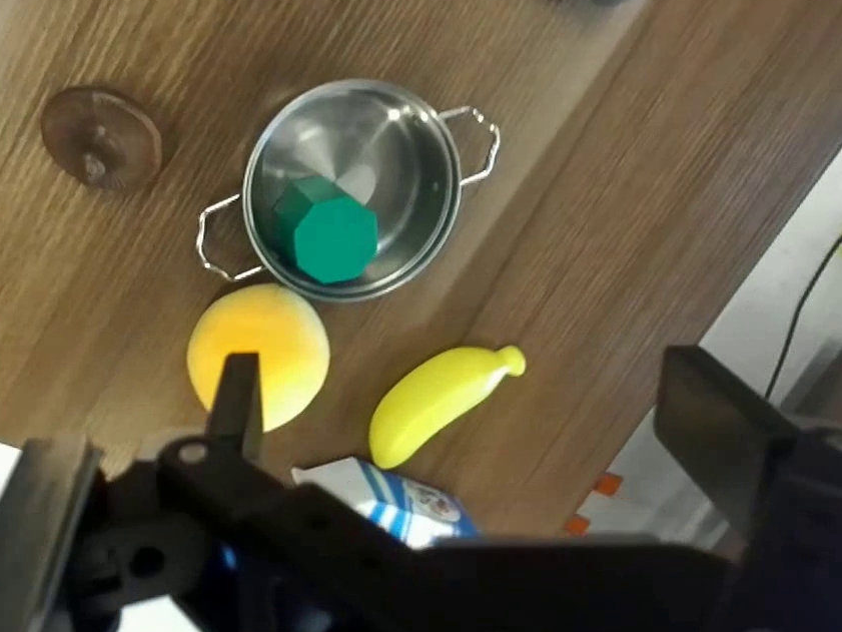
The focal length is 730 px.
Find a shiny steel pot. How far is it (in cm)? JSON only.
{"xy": [360, 135], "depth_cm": 32.9}
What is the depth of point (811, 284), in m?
1.347
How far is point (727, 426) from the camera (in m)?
0.134
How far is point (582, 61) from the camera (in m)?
0.349
